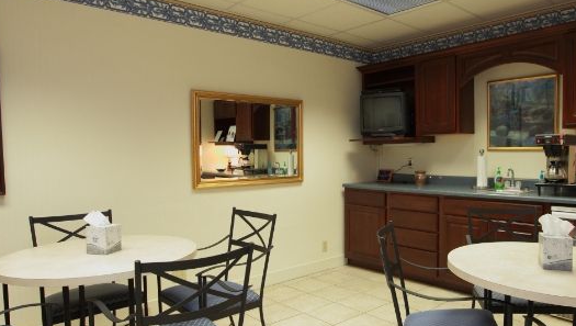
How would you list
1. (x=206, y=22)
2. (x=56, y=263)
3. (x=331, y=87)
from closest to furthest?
(x=56, y=263) → (x=206, y=22) → (x=331, y=87)

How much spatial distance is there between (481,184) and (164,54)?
10.2 ft

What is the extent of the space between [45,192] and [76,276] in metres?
1.42

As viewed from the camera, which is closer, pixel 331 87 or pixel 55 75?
pixel 55 75

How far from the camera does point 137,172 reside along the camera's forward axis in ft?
11.8

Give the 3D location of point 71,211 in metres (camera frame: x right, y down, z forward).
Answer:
(-1.53, 0.35, 3.29)

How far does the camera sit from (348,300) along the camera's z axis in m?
3.79

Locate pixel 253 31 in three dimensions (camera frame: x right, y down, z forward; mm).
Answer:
(-306, -1241, 4232)

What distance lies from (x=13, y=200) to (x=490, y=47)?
13.1 ft

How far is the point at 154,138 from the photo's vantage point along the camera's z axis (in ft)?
12.0

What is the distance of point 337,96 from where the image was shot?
4.93m

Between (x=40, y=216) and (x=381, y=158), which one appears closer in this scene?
(x=40, y=216)

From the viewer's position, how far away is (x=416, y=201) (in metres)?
4.17

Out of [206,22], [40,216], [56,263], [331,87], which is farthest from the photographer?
[331,87]

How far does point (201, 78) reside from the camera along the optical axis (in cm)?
391

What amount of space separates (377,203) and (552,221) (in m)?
2.69

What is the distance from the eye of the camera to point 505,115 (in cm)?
410

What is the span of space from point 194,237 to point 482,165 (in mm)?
2751

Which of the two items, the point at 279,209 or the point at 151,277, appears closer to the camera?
the point at 151,277

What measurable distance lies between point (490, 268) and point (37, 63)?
3.12 meters

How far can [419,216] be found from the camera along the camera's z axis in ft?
13.6

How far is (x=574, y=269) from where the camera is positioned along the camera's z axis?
1847 mm

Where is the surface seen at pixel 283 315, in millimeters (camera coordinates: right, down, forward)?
(-28, 1227, 3506)
